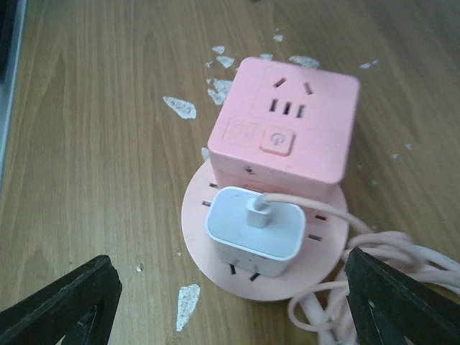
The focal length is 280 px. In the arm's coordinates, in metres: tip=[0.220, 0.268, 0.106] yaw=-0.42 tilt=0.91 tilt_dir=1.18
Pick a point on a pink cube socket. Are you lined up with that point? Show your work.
Pink cube socket: at (280, 138)
Going straight down, the gripper lands at: (237, 285)
Gap right in the picture ≈ 0.021 m
Gap up in the picture ≈ 0.053 m
Picture right, in the arm's axes = (cos(yaw), sin(yaw)) = (cos(-0.42), sin(-0.42)) = (0.913, -0.408)
Picture up, in the arm's axes = (-sin(yaw), cos(yaw)) = (0.408, 0.913)
Move = gap right · picture right + gap up · picture up = 0.021 · (0.913, -0.408) + 0.053 · (0.408, 0.913) = (0.041, 0.040) m
Goal = tip + move = (0.220, 0.268) + (0.041, 0.040) = (0.261, 0.308) m
Distance to move = √(0.041² + 0.040²) = 0.057 m
Lined up (within 0.02 m)? 0.057 ≥ 0.02, so no
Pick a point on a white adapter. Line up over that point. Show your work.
White adapter: at (262, 248)
Going straight down, the gripper lands at: (237, 285)
Gap right in the picture ≈ 0.013 m
Gap up in the picture ≈ 0.011 m
Picture right, in the arm's axes = (cos(yaw), sin(yaw)) = (cos(-0.42), sin(-0.42)) = (0.913, -0.408)
Picture up, in the arm's axes = (-sin(yaw), cos(yaw)) = (0.408, 0.913)
Move = gap right · picture right + gap up · picture up = 0.013 · (0.913, -0.408) + 0.011 · (0.408, 0.913) = (0.016, 0.005) m
Goal = tip + move = (0.220, 0.268) + (0.016, 0.005) = (0.236, 0.273) m
Distance to move = √(0.016² + 0.005²) = 0.017 m
Lined up to begin with (within 0.02 m)? 0.017 < 0.02, so yes
